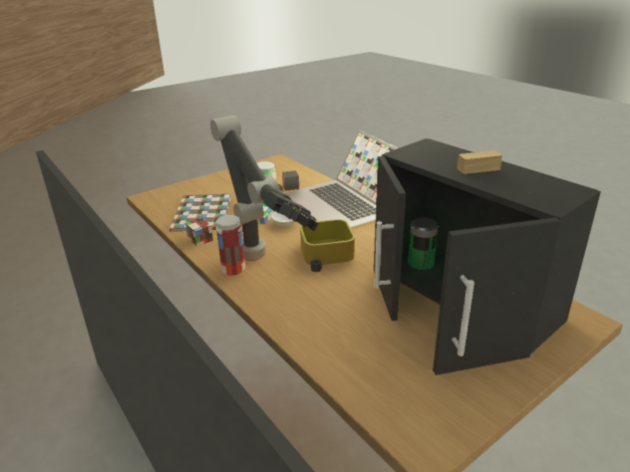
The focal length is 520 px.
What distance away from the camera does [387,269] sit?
1.164m

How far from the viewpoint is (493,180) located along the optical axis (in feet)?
3.430

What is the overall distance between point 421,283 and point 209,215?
2.312 feet

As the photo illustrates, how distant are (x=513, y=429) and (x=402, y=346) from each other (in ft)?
2.689

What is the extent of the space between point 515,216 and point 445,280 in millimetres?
356

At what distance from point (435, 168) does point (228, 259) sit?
55.6 cm

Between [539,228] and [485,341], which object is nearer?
[539,228]

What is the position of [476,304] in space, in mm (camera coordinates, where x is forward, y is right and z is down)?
(947, 297, 125)

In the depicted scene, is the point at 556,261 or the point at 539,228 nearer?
the point at 539,228

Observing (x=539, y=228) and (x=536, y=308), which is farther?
(x=536, y=308)

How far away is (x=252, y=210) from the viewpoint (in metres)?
1.332

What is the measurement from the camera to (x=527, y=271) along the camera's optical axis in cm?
93.4

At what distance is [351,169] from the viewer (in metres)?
1.765

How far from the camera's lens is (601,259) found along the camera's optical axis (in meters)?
2.497

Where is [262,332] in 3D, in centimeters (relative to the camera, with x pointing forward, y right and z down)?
(115.3, -11.6, 21.2)

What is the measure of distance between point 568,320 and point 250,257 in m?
0.787

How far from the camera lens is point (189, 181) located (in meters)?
1.862

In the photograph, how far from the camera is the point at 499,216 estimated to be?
1190mm

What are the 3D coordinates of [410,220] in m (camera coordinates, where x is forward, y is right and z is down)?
(1.340, 0.248, -0.041)

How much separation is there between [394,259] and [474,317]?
0.207 meters

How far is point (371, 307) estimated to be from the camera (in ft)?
3.970
